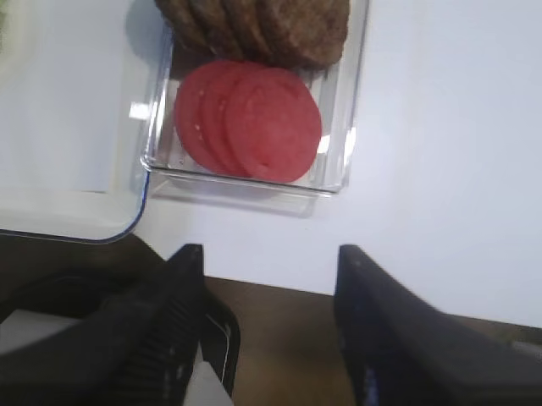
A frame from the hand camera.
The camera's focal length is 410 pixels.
Prompt: Looking at this photo, what's the depth of point (240,233)? In centimeters, please.
Response: 30.9 cm

Prompt: Where along the depth axis is point (152,369), counting from the camera? In centimeters, please.
Response: 7.3 cm

Prompt: Compute the depth of point (39,52) in camera coordinates. In centimeters, please.
Response: 30.6 cm

Prompt: Distance of point (351,40) from the lens? In centimeters, please.
Response: 32.9 cm

Prompt: If I drew a straight line from point (152,369) to point (39,52), how long would it be? In centimeters, please.
Response: 30.8 cm

Prompt: What is the depth value of point (53,176)? In centimeters, please.
Response: 29.7 cm

Prompt: Point (404,216) — depth? In centimeters, please.
Response: 32.2 cm

Prompt: Give the depth of point (292,238) relative to the camera. In centimeters, please.
Response: 31.2 cm

